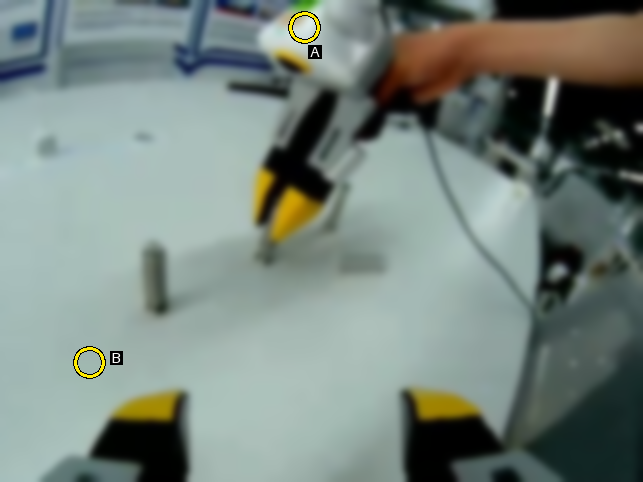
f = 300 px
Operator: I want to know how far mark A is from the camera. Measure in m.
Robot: 0.148
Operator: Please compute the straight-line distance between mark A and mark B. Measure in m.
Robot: 0.244
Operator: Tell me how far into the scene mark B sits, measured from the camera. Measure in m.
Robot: 0.138
